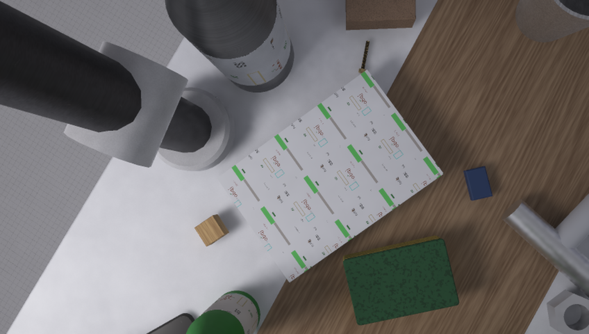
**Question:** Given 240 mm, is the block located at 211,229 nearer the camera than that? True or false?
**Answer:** false

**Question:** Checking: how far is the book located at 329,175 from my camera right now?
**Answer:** approx. 523 mm

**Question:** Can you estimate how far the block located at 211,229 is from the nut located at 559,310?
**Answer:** approx. 341 mm

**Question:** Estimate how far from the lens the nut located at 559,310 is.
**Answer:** approx. 513 mm

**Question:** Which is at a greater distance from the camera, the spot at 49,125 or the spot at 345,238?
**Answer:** the spot at 49,125

